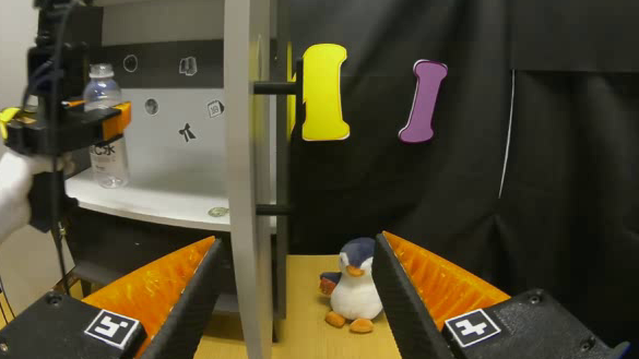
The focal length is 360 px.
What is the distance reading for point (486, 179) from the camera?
1.139 metres

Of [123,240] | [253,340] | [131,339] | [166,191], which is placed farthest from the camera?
[123,240]

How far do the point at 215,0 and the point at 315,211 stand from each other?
755 mm

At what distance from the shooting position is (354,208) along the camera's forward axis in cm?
111.7

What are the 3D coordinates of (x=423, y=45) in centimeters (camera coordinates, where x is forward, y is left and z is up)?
(94.0, -32.5, 44.5)

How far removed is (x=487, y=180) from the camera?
1.141 metres

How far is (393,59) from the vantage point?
0.957 meters

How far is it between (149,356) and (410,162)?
106.5 centimetres

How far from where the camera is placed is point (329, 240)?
3.790 feet

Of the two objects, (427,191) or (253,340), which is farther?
(427,191)

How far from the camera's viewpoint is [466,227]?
3.951ft

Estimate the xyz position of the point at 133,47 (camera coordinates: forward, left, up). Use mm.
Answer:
(663, 433, 331)

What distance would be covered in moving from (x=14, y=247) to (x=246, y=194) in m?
0.603

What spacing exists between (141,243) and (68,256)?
0.204 m

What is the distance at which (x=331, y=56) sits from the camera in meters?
0.917

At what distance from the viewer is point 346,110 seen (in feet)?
3.231

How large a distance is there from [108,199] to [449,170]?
3.258 ft

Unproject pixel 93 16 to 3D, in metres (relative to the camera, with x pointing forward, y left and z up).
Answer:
(0.605, 0.543, 0.413)

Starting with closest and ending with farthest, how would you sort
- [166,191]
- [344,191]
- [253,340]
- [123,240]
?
[253,340]
[166,191]
[123,240]
[344,191]

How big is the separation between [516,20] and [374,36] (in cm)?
54.2

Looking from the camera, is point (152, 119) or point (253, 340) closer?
point (253, 340)

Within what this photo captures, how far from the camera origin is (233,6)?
0.175m

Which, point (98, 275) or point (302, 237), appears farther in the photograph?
point (302, 237)
